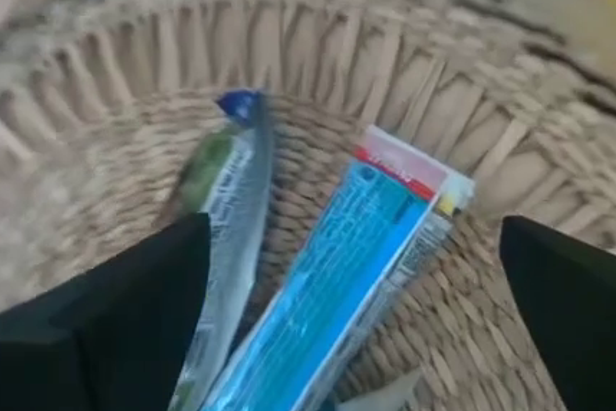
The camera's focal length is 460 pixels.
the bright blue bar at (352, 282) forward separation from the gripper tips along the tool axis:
25mm
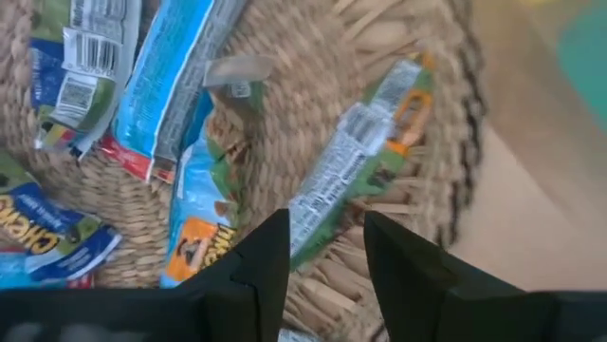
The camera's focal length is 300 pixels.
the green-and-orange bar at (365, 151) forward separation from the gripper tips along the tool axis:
51mm
